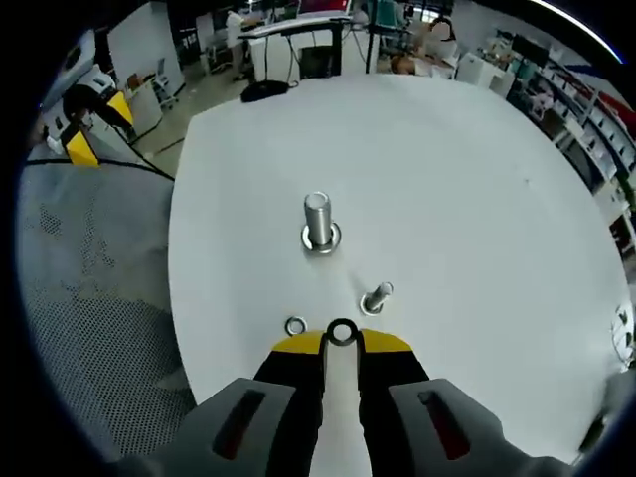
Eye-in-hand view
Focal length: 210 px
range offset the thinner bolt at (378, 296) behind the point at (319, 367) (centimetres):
6.6
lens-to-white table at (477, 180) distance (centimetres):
25.7
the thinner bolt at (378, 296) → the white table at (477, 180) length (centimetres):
26.0
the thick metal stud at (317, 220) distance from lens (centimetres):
15.6
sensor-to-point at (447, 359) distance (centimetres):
15.0
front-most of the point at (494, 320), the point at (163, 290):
point at (494, 320)
